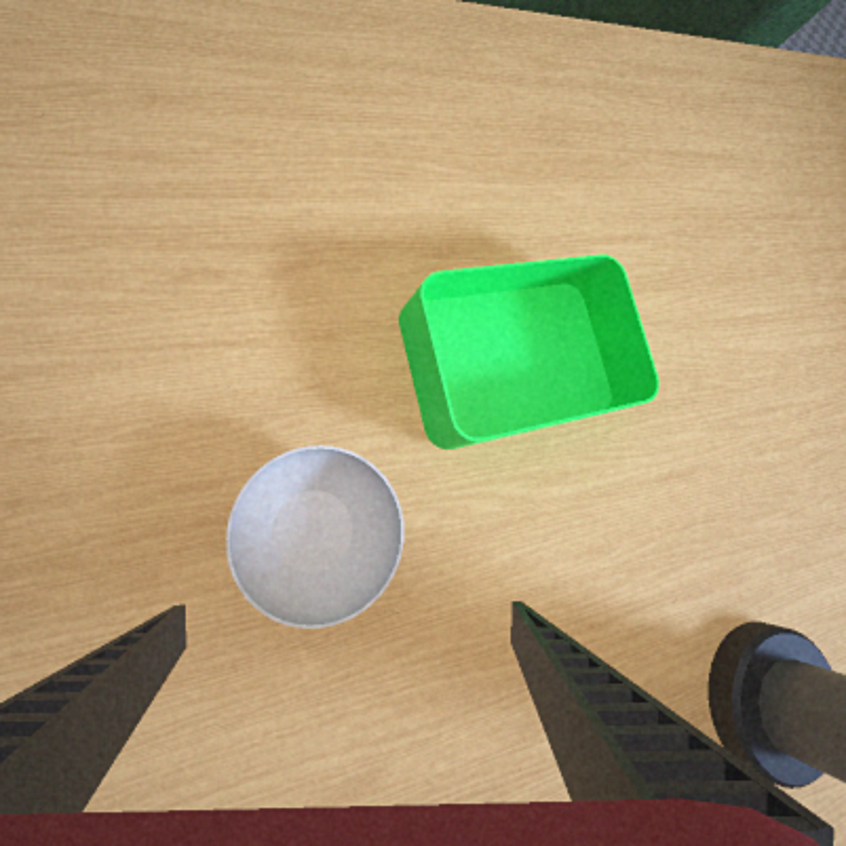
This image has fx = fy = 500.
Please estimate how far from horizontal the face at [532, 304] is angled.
0 degrees

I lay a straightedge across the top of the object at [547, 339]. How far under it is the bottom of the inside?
4.0 cm

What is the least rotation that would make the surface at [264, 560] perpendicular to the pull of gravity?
39 degrees

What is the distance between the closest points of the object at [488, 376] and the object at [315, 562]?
4.2 cm

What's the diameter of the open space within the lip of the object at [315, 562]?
8.0 cm

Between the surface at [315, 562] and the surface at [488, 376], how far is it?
14.9 cm

